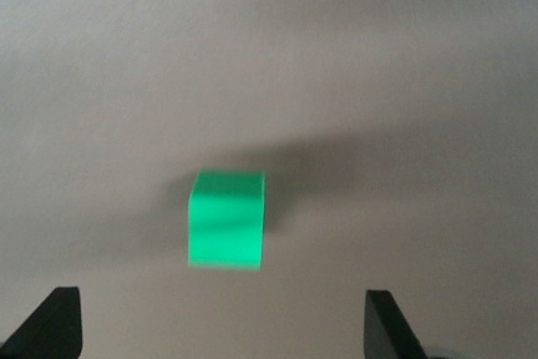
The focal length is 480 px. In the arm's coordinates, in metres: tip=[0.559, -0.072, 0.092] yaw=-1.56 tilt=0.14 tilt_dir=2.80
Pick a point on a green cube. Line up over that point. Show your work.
Green cube: pixel (227, 220)
Going straight down, the gripper lands at: (236, 250)
Offset right in the picture ~ -0.004 m
Offset up in the picture ~ 0.015 m
Picture right, in the arm's axes = (cos(yaw), sin(yaw)) = (cos(-1.56), sin(-1.56)) = (0.011, -1.000)
Picture up, in the arm's axes = (-sin(yaw), cos(yaw)) = (1.000, 0.011)
Move = offset right * picture right + offset up * picture up = -0.004 * (0.011, -1.000) + 0.015 * (1.000, 0.011) = (0.015, 0.004) m
Target = tip + move = (0.559, -0.072) + (0.015, 0.004) = (0.574, -0.068) m
Distance to move = sqrt(0.015**2 + 0.004**2) = 0.016 m
Lined up to begin with (within 0.02 m)? 0.016 < 0.02, so yes
